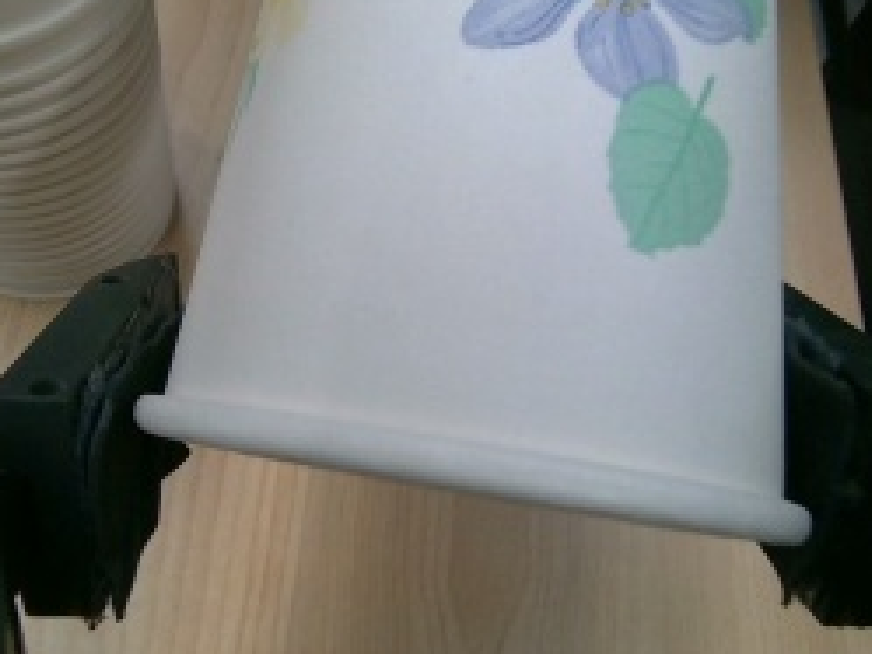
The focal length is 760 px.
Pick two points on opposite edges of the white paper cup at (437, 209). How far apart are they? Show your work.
Actual size ≈ 5.8 cm
Opposite edges: (215, 209), (775, 209)
Apparent size = 775 - 215 = 560 px
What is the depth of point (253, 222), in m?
0.08
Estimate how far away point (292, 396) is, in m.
0.07
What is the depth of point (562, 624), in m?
0.20
